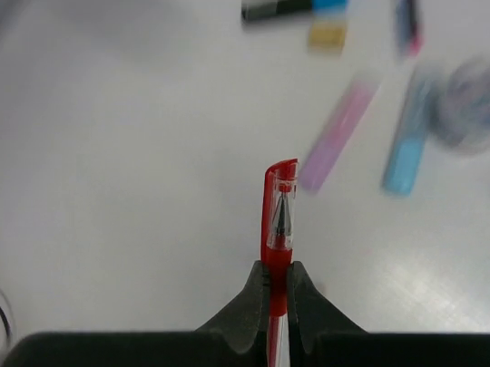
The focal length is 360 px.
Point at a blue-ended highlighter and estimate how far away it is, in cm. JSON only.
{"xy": [401, 171], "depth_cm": 29.7}
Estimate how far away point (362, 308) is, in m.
0.304
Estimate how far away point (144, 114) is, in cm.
37.1
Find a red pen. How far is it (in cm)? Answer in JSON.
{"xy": [280, 175], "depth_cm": 12.9}
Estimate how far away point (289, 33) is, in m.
0.347
